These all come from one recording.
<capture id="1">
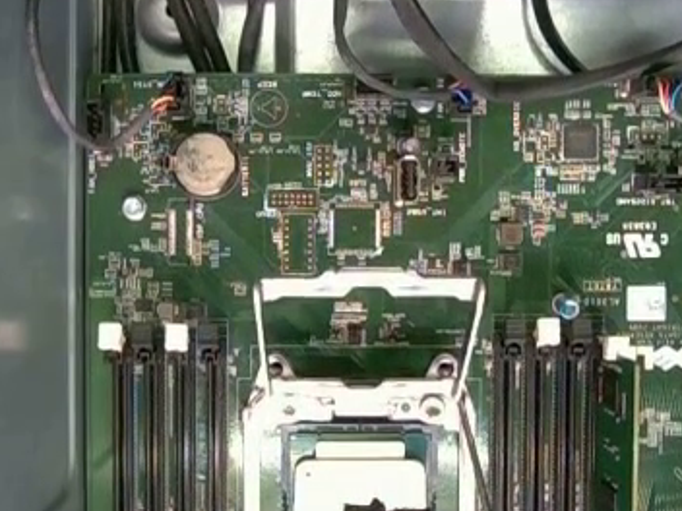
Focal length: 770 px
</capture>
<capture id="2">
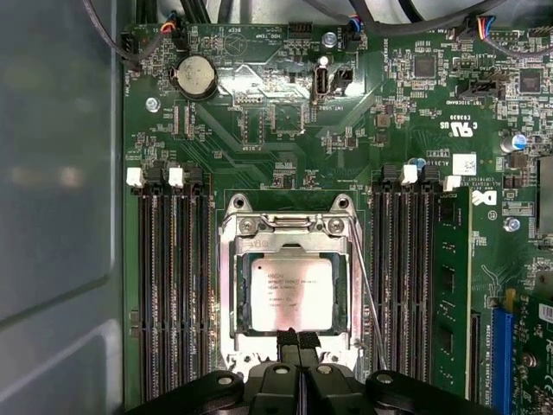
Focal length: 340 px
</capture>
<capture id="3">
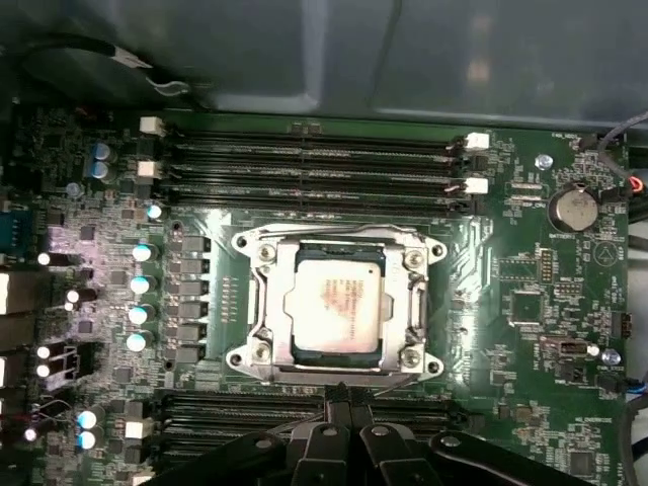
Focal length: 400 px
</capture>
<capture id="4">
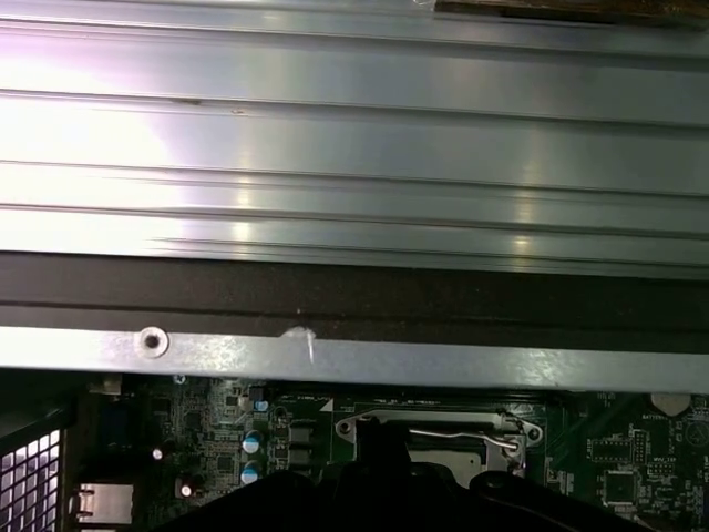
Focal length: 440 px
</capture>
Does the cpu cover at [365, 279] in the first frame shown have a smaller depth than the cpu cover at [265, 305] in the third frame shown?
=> no
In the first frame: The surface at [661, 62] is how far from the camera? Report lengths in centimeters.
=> 23.9 centimeters
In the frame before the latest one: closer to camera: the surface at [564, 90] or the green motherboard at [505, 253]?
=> the surface at [564, 90]
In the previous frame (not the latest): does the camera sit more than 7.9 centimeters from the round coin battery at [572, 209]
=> yes
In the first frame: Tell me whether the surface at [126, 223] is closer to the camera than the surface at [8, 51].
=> no
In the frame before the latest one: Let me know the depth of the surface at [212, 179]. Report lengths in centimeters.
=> 19.3 centimeters
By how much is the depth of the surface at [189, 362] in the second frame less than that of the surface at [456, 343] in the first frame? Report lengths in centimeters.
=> 7.0 centimeters
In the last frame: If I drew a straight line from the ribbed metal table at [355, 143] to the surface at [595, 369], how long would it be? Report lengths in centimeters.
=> 19.6 centimeters
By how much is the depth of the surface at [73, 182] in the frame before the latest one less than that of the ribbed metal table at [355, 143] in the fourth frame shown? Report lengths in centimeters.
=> 5.2 centimeters
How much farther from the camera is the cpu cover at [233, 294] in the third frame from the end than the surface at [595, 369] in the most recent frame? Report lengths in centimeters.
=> 11.3 centimeters
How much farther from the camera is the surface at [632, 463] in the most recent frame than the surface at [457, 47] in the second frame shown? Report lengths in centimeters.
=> 3.5 centimeters
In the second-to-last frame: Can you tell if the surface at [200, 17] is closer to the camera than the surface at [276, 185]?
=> yes
